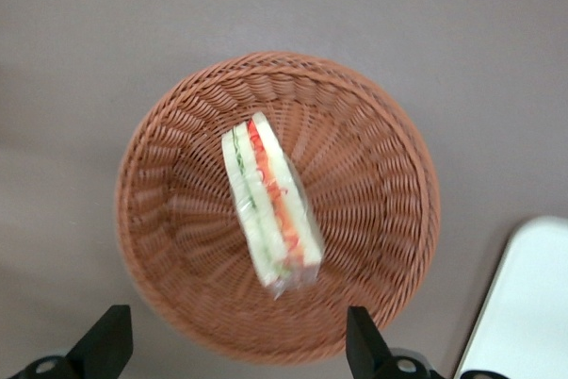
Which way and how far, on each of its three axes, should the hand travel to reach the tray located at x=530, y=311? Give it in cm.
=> Right: 29.7 cm, then down: 11.1 cm, then forward: 21.2 cm.
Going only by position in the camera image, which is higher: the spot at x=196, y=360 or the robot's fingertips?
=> The robot's fingertips.
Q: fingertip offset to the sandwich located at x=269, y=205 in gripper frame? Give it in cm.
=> Right: 1.3 cm, then up: 2.5 cm, then forward: 12.1 cm.
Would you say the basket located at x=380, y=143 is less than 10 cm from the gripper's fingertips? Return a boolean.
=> False
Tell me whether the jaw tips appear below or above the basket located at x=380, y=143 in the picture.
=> Below.
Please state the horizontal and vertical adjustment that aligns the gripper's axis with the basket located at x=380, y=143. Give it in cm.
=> Right: 11.4 cm, then up: 6.9 cm.
